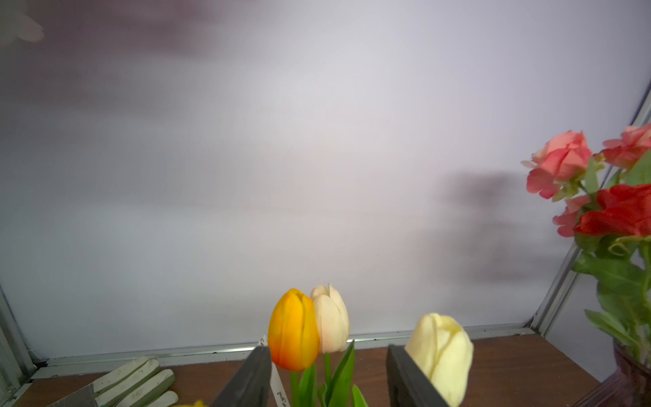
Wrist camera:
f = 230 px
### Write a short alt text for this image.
A robot gripper near orange and pale tulips, with pink and red flowers to the right against a plain pale wall.

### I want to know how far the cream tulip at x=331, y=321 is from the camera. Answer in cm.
16.3cm

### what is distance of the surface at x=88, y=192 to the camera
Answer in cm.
34.6cm

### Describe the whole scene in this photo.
Three tulips, one orange-yellow and two pale, stand near two dark gripper fingers at the bottom of the view. A bunch of pink and red flowers with green leaves is on the right, and some pale slats are at the lower left. Behind them are a brown wood-like surface and a plain, pale wall with a metal frame.

